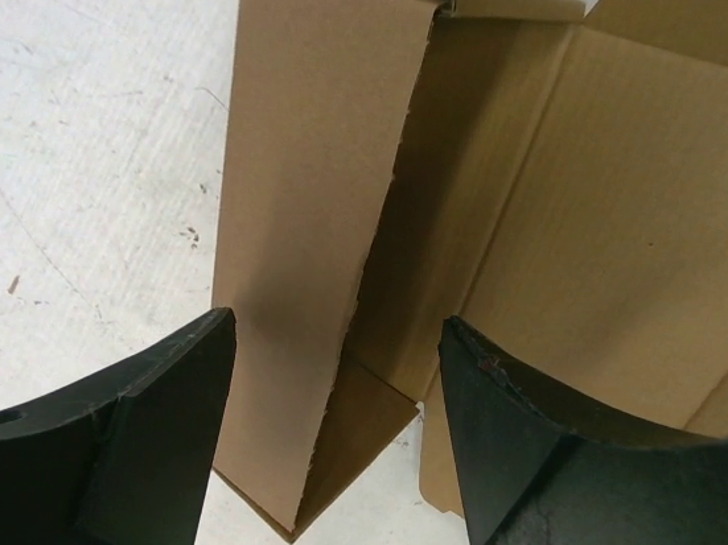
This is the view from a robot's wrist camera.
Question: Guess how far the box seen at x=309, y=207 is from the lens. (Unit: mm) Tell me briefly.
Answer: The depth of the box seen at x=309, y=207 is 125 mm.

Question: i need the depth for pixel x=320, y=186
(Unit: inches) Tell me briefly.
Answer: Looking through the camera, pixel x=320, y=186 is about 4.8 in away.

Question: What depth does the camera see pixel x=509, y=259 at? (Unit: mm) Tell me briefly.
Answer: Pixel x=509, y=259 sits 220 mm from the camera.

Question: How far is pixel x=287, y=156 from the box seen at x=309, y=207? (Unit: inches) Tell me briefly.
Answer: Pixel x=287, y=156 and the box seen at x=309, y=207 are 0.5 in apart.

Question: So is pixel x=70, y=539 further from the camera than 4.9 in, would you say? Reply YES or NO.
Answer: NO

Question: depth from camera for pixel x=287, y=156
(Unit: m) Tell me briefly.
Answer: Seen from the camera, pixel x=287, y=156 lies at a depth of 0.124 m.

